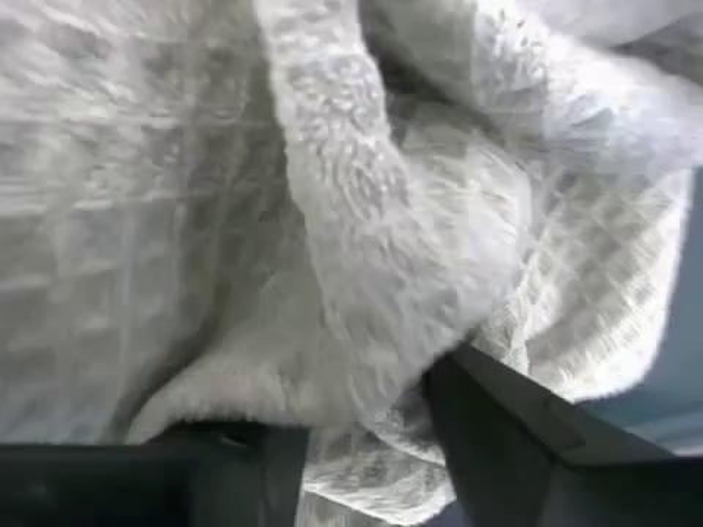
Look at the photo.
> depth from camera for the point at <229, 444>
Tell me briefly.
Roughly 2.3 inches from the viewpoint.
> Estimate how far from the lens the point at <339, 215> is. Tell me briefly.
Close to 3.2 inches.
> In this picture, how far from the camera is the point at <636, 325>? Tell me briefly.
4.9 inches or so.
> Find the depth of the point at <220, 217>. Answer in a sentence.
I'd say 4.3 inches.
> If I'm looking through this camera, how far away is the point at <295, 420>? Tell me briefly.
Looks like 3.0 inches.
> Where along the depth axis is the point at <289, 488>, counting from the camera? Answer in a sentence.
The point at <289, 488> sits about 2.9 inches away.
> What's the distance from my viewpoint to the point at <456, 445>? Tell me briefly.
Looks like 3.4 inches.
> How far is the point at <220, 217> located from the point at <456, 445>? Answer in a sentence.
I get 2.7 inches.
